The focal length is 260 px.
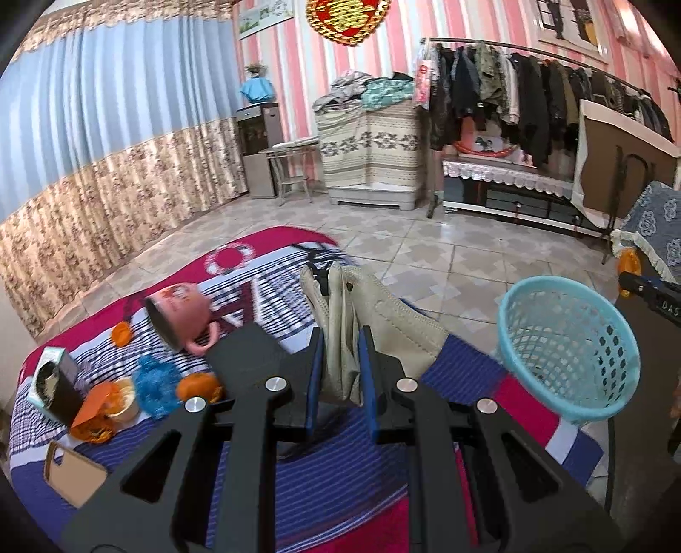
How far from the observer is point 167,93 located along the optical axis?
1614 mm

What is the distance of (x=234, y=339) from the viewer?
26.5 centimetres

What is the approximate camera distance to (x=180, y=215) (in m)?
2.188

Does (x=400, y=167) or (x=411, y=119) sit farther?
(x=400, y=167)

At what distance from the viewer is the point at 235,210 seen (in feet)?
7.981

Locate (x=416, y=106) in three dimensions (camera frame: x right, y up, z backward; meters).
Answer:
(0.504, 1.085, -1.435)

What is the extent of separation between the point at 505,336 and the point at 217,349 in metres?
0.321

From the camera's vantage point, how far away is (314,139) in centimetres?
200.5

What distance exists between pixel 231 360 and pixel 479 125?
1.952 meters

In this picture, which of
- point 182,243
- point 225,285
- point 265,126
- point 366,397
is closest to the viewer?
point 366,397

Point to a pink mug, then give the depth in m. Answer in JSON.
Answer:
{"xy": [179, 315], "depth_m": 0.250}

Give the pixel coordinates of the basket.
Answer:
(566,349)

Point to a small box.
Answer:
[51, 379]

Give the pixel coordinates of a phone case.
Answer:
(72,472)

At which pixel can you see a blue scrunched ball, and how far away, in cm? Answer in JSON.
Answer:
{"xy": [155, 383], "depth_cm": 19.5}

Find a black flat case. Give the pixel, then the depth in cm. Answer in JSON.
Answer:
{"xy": [251, 362], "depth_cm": 24.0}

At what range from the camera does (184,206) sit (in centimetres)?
221.2

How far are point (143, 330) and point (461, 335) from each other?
3.087 ft

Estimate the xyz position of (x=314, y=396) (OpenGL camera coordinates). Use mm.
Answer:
(-8, -38, -74)

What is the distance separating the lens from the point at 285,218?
204.2 centimetres

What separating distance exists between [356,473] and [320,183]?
98.72 inches

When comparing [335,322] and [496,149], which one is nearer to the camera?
[335,322]

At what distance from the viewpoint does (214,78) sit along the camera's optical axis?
6.430 ft
